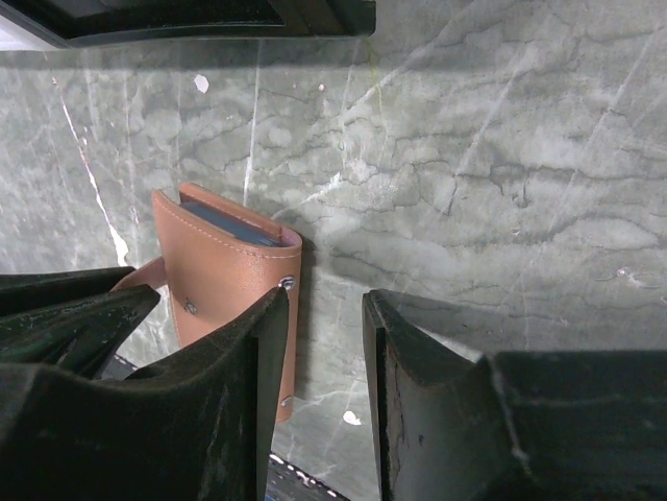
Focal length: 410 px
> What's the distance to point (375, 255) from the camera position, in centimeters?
~14.2 cm.
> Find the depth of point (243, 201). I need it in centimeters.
~16.9 cm.
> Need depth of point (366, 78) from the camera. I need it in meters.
~0.115 m.
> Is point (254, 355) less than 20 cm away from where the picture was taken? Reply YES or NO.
YES.
